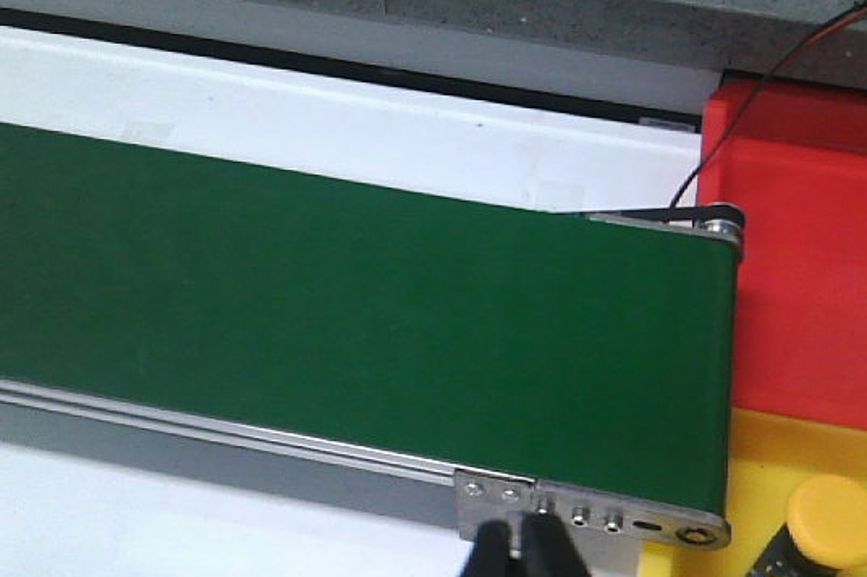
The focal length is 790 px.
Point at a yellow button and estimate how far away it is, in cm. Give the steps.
Pixel: (835, 521)
Endpoints: (837, 475), (837, 568)
Size in pixels = 568 - 475 = 93 px
True size ≈ 3.6 cm
Depth = focal length · true size / size in pixels = 790 · 3.6 / 93 = 30.6 cm
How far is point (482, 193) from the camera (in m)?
0.510
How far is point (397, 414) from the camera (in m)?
0.339
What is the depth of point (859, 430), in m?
0.385
